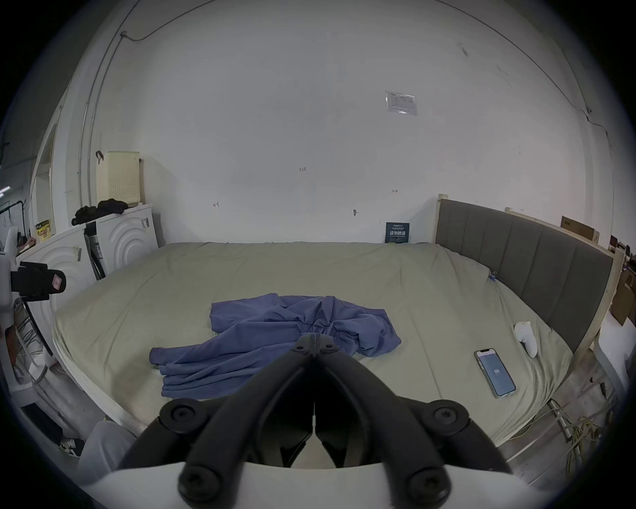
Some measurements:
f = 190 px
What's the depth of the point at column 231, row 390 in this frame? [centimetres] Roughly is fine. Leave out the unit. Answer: 27
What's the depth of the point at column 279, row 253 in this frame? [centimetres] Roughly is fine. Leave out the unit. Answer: 99
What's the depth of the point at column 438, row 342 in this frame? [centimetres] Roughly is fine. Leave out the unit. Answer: 38
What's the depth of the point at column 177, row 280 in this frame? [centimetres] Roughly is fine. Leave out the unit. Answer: 67
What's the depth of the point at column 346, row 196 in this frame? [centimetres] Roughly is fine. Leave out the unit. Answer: 120
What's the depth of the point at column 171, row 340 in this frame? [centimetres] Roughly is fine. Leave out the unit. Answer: 37
